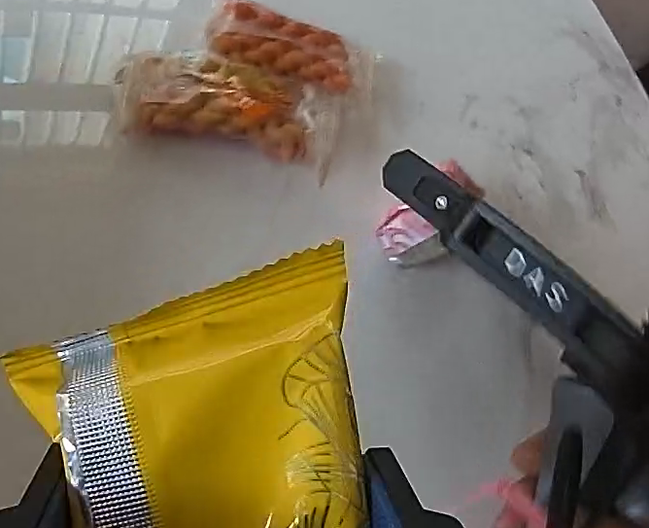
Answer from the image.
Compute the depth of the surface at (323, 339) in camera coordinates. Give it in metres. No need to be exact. ~0.11 m
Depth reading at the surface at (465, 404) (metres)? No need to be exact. ~0.27 m
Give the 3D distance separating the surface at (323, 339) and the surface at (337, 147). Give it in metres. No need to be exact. ~0.20 m
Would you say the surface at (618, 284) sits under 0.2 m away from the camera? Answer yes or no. no
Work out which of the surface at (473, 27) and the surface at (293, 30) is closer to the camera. the surface at (293, 30)
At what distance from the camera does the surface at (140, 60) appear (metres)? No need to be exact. ~0.24 m
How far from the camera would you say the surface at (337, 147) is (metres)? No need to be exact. ~0.29 m
